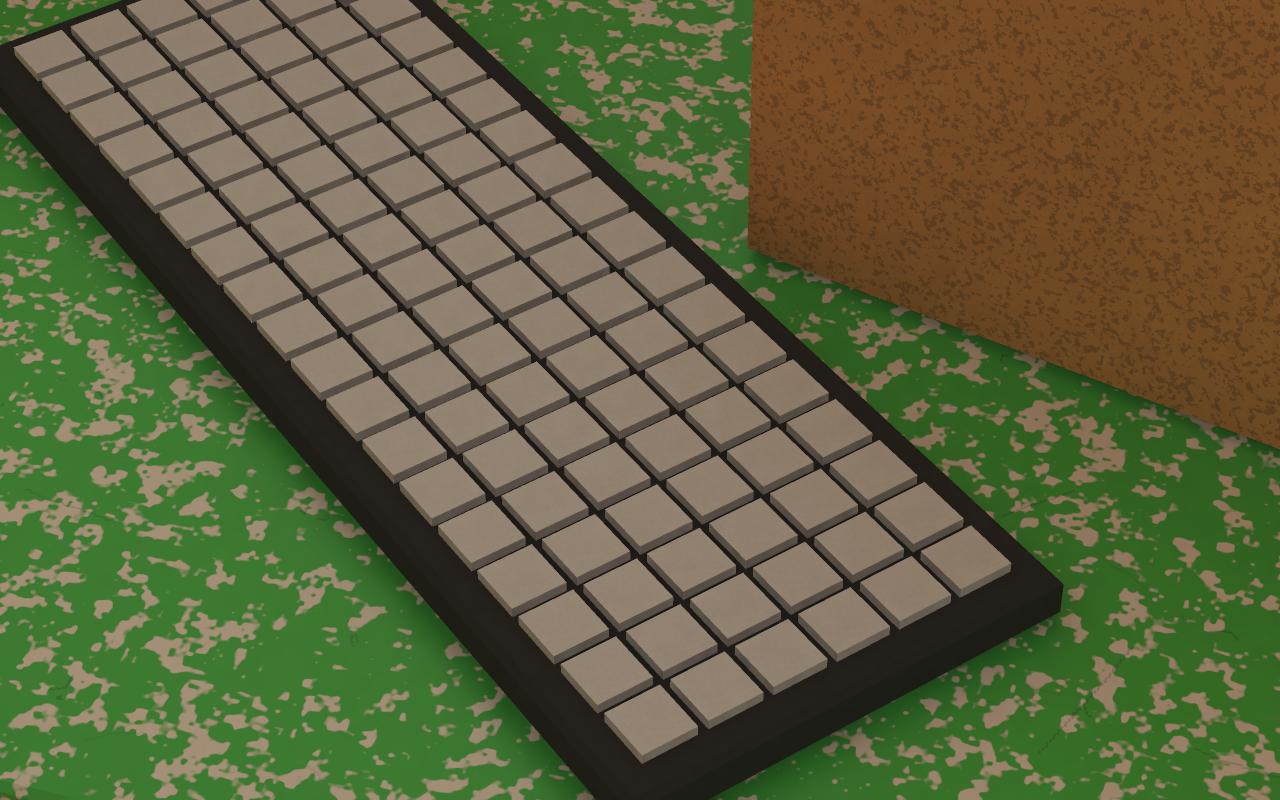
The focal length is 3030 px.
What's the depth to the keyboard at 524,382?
80.4 cm
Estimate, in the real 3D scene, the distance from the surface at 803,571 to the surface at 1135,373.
12.3 cm
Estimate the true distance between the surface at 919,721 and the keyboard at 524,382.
14.5 cm
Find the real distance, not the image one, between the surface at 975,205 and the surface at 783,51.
6.6 cm
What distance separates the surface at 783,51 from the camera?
81.4 cm
